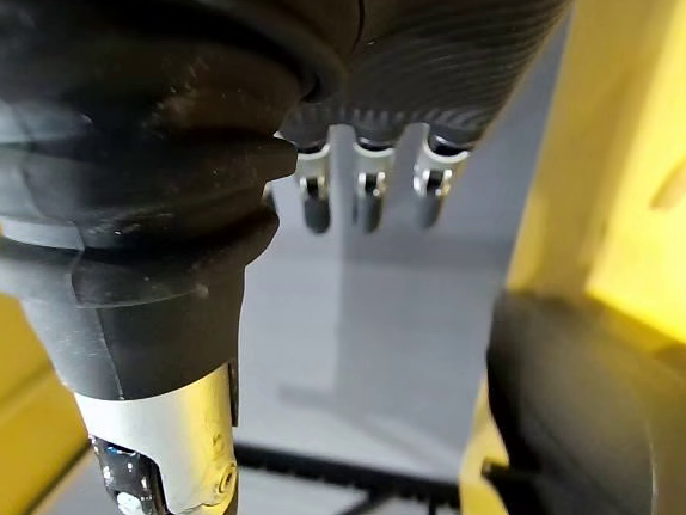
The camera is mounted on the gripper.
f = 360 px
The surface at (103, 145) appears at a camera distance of 4 cm.
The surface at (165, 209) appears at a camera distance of 5 cm.
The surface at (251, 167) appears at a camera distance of 6 cm.
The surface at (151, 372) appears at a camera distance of 6 cm.
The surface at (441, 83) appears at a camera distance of 9 cm.
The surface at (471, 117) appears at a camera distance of 10 cm.
